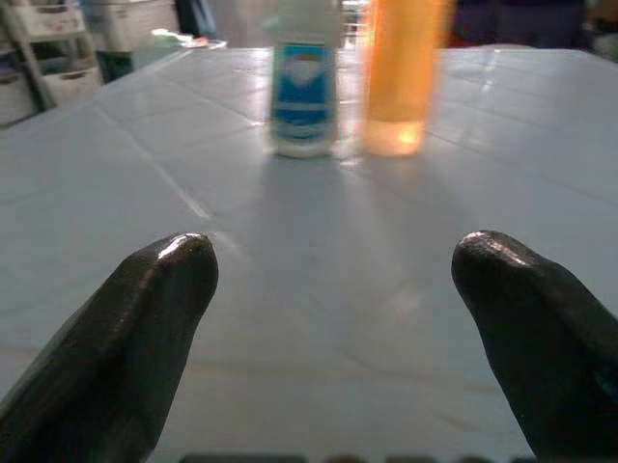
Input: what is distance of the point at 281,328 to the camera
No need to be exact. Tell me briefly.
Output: Somewhere near 16 cm.
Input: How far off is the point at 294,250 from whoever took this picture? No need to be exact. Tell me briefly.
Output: 20 cm from the camera.
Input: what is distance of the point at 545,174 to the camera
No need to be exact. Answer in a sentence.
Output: I'd say 27 cm.
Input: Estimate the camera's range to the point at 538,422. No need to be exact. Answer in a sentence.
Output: The depth is 7 cm.
